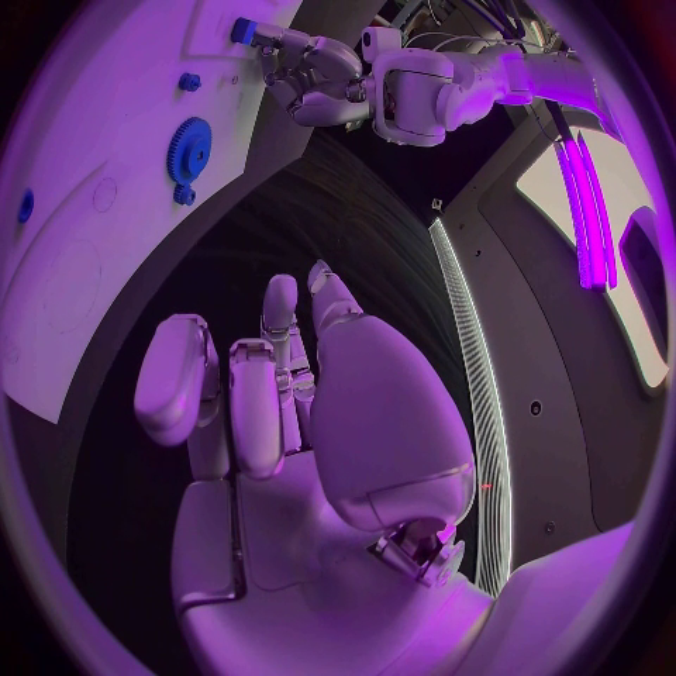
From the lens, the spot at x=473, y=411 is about 116.7 centimeters away.
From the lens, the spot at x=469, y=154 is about 174.1 centimeters away.
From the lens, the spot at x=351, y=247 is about 118.3 centimeters away.
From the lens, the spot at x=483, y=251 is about 157.6 centimeters away.
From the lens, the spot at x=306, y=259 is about 94.7 centimeters away.
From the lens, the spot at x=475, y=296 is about 155.3 centimeters away.
